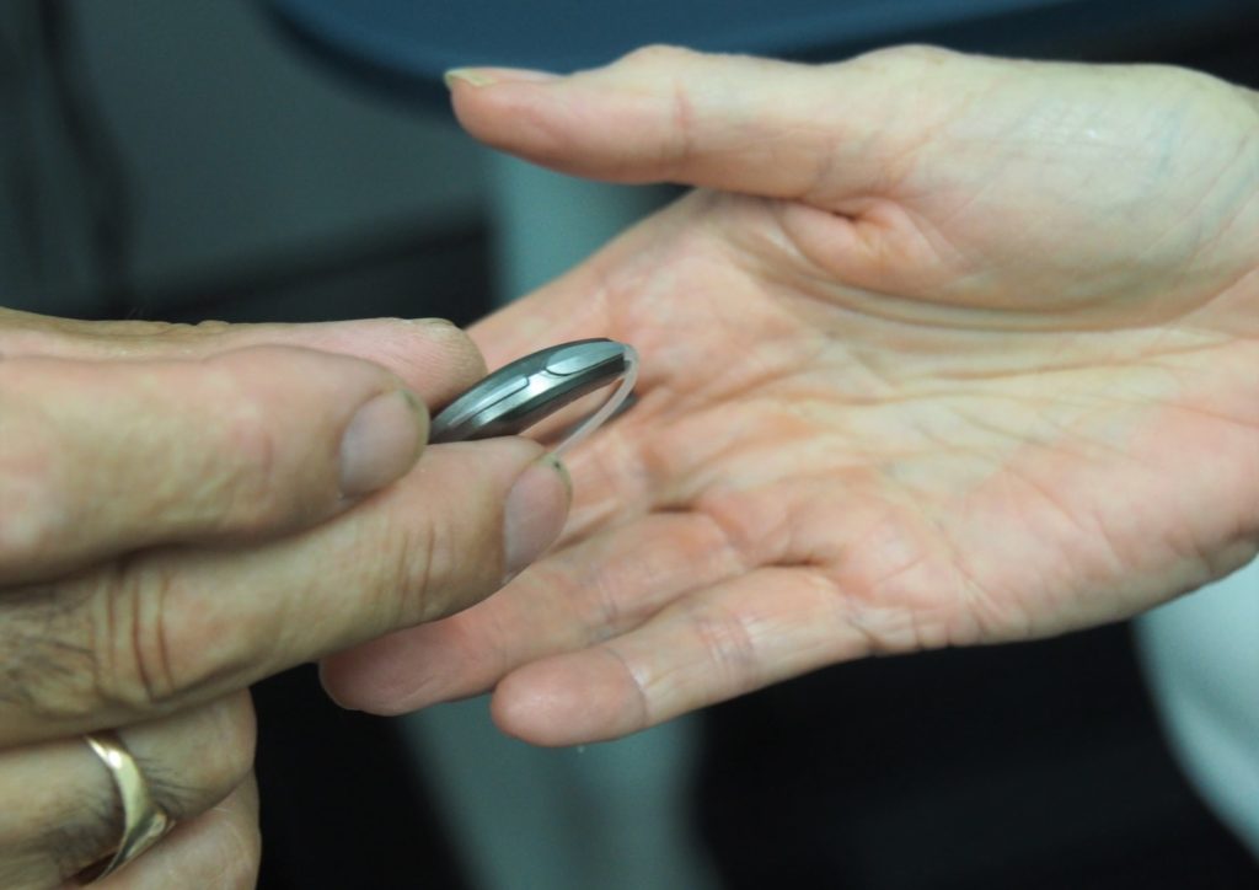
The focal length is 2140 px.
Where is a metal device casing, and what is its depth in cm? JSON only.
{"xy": [531, 389], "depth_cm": 23.3}
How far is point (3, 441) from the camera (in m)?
0.188
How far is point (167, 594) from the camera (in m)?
0.206
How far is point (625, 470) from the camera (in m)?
0.289
